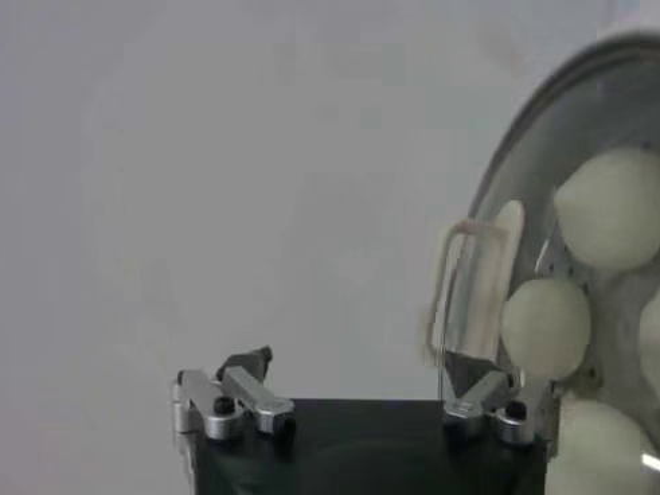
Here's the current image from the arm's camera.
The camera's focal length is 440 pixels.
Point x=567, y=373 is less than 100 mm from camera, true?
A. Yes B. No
B

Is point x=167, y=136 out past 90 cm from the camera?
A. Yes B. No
B

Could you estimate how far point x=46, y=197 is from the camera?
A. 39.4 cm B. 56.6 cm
B

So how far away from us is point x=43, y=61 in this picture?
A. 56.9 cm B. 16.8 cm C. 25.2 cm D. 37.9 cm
A

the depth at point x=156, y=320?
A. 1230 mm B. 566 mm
B

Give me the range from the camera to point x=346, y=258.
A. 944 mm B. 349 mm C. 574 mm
C

